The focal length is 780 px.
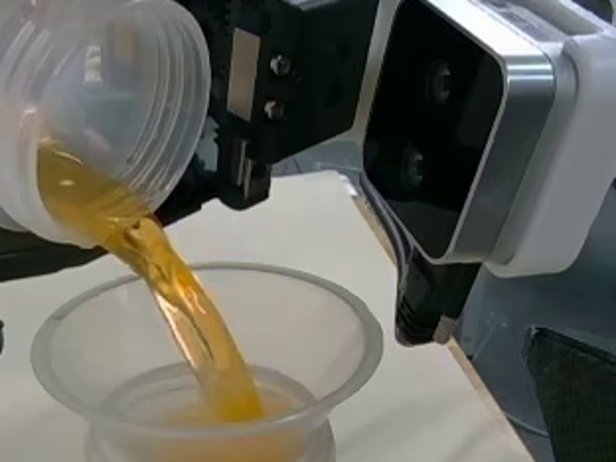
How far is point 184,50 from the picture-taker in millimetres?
130

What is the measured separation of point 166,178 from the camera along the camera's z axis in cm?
13.9

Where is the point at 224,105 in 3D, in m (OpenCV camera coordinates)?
(-0.016, -0.023, 0.148)

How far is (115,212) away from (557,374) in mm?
77

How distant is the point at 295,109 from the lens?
0.146m

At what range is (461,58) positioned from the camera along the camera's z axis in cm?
12.6

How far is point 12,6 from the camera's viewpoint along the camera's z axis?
0.369 feet

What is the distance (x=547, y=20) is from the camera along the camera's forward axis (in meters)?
0.131

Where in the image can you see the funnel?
(206, 346)

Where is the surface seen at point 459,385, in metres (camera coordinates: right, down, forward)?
(0.072, 0.075, 0.381)

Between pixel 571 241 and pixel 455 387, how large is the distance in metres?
0.260

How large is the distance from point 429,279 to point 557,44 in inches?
2.11

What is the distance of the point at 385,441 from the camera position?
335mm

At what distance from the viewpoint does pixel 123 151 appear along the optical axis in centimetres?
13.2

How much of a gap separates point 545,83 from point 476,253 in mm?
31
